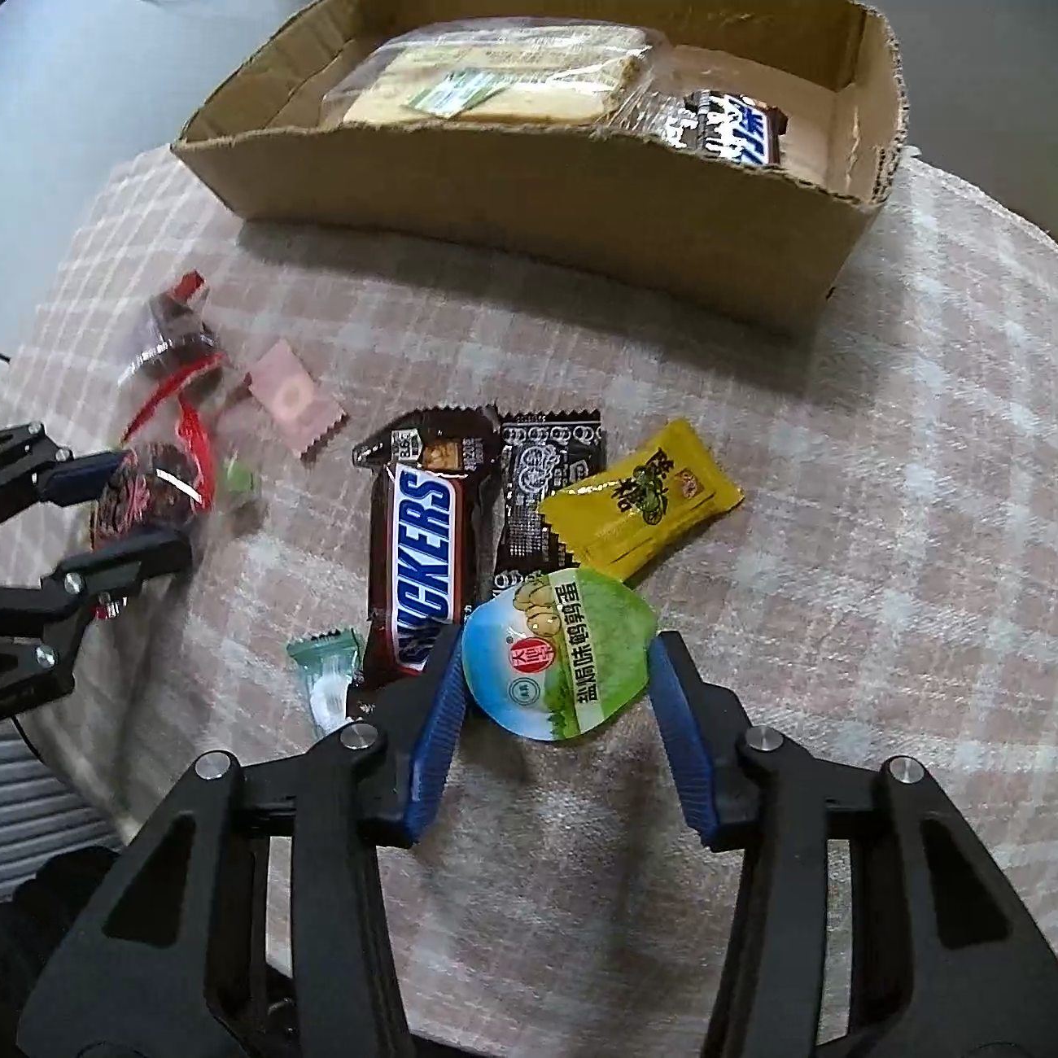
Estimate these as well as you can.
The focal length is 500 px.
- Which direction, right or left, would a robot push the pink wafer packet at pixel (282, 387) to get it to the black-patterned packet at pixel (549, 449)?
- right
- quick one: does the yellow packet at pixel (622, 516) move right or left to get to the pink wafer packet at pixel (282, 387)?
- left
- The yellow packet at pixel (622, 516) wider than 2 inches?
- nope
